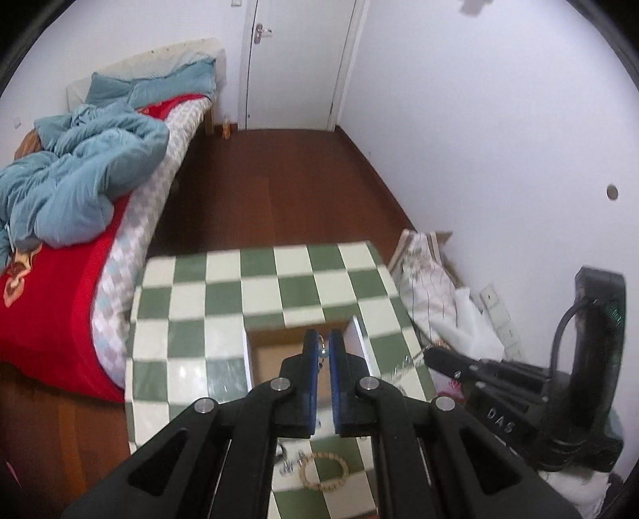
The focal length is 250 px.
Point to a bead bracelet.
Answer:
(324,471)

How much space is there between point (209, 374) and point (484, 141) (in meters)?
1.158

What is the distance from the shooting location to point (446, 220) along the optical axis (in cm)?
103.8

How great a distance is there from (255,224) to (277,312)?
0.870 m

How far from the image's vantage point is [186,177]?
1393 millimetres

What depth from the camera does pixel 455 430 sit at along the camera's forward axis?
4.9 centimetres

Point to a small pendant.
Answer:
(321,351)

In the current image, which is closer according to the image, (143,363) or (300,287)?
(143,363)

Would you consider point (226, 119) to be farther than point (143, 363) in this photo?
Yes

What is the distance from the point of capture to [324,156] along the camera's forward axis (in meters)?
1.811

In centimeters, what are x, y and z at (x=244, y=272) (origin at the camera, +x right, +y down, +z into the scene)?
(-16.1, 0.3, 49.7)

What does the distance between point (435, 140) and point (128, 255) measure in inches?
51.86

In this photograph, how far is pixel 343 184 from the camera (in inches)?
62.78

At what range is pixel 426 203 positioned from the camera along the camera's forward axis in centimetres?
116.1

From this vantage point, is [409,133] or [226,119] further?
[226,119]

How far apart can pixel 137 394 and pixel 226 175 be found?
4.794 feet

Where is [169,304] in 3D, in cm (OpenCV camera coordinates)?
(-30.1, 6.7, 41.9)

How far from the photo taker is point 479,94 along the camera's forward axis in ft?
2.166

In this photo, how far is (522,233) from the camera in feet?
2.118
